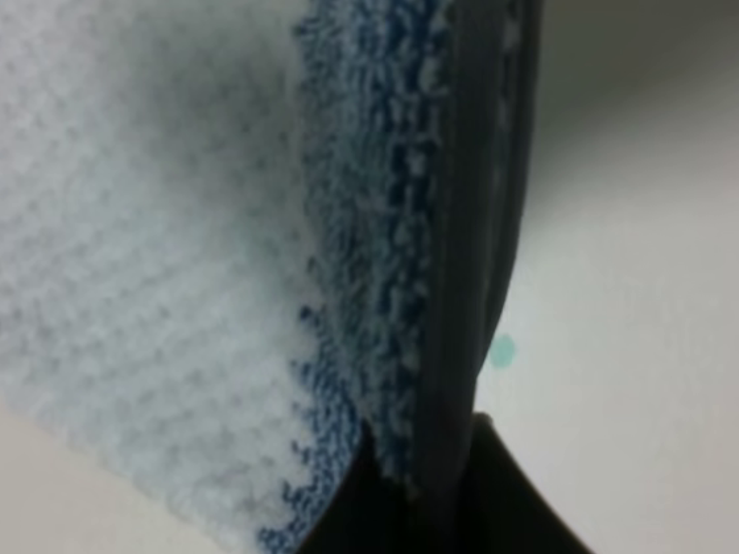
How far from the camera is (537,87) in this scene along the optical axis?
17.4cm

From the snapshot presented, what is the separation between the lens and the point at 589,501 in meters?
0.21

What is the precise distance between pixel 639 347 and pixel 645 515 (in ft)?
0.16

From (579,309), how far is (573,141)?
0.04 m

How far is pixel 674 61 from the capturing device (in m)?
0.17

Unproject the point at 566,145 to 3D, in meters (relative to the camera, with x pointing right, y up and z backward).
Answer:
(0.044, 0.029, -0.178)

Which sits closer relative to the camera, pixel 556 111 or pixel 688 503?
pixel 556 111

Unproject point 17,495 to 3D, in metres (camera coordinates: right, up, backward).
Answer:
(-0.103, -0.064, -0.240)

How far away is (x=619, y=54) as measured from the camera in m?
0.17

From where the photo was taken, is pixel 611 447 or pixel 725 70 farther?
pixel 611 447

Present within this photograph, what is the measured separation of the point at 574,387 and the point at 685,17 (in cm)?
8.8

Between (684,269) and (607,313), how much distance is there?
0.02 metres

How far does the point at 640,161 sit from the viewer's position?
176 mm

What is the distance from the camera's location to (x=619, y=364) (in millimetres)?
194

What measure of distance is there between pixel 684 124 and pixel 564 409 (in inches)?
2.92

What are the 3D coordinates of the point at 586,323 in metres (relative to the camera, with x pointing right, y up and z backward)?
(0.052, -0.011, -0.192)

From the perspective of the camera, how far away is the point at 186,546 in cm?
23.6

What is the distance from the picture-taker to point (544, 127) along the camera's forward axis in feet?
0.58

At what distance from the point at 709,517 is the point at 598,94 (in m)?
0.11

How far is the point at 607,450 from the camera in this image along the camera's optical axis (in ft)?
0.67
